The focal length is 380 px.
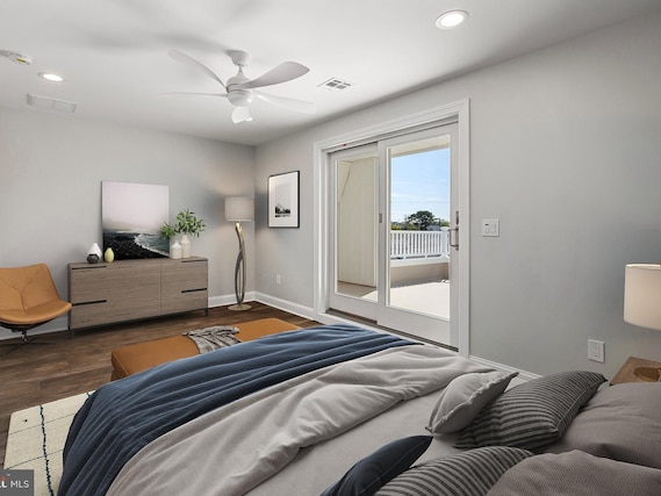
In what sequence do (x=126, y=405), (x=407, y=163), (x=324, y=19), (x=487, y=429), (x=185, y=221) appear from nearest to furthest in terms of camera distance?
(x=487, y=429) < (x=126, y=405) < (x=324, y=19) < (x=407, y=163) < (x=185, y=221)

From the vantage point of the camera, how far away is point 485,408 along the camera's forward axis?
1.09 m

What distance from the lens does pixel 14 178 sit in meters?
3.94

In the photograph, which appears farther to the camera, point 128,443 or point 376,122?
point 376,122

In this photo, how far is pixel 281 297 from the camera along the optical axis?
5.28 meters

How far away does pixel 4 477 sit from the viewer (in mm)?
1617

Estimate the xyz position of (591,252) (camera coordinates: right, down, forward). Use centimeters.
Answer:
(165, 3, 241)

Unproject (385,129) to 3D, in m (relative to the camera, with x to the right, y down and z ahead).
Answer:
(0.53, -1.16, 3.71)

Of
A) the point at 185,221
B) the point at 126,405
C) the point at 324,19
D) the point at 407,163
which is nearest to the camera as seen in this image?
the point at 126,405

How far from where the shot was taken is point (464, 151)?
305cm

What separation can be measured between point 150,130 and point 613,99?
4726 mm

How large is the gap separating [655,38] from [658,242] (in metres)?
1.14

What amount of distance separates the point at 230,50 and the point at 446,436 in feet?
8.84

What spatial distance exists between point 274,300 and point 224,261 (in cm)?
93

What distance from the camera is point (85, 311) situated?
12.9 ft

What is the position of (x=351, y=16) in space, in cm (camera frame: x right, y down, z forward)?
(12, -138, 227)

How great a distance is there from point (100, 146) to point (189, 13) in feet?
9.56

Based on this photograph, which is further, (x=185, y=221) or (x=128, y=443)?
(x=185, y=221)

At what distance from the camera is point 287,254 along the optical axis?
5.13 meters

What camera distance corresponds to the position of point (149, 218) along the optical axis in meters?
4.76

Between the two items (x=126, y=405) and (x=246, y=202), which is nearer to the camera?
(x=126, y=405)

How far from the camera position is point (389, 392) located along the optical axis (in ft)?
4.39

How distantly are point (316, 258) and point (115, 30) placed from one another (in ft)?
9.66
